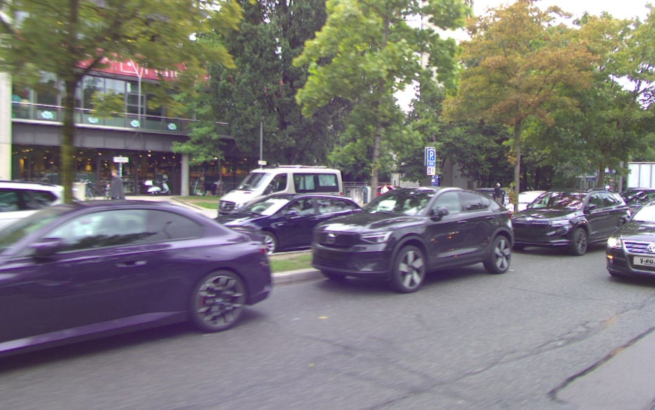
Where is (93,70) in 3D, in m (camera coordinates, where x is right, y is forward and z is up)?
(-3.51, 7.17, 1.94)

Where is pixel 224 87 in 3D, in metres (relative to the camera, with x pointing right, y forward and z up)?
(-6.01, 28.20, 6.64)

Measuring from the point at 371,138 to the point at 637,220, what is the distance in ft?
19.0

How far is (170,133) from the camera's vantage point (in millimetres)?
33617

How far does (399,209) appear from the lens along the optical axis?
9587 mm

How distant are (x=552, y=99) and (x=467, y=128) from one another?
33844mm

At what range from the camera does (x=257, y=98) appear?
2983 centimetres

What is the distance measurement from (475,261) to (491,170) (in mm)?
49383

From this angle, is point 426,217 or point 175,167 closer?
point 426,217

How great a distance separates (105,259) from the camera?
14.9 feet

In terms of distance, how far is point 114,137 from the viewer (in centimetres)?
3112

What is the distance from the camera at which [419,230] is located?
7.54 m

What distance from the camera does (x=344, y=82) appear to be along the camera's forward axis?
405 inches

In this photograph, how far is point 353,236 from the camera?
7.29 metres

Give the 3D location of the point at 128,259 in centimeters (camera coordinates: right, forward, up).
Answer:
(-190, 465, -50)

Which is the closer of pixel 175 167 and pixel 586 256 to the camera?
pixel 586 256

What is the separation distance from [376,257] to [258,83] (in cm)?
2207

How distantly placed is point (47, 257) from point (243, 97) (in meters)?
24.3

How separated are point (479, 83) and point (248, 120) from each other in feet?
51.9

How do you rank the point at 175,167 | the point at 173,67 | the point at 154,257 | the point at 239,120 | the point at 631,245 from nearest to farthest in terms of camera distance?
the point at 154,257 → the point at 173,67 → the point at 631,245 → the point at 239,120 → the point at 175,167

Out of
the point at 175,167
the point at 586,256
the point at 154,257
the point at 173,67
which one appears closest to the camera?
the point at 154,257

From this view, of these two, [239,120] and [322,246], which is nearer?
[322,246]

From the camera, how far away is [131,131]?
3180cm
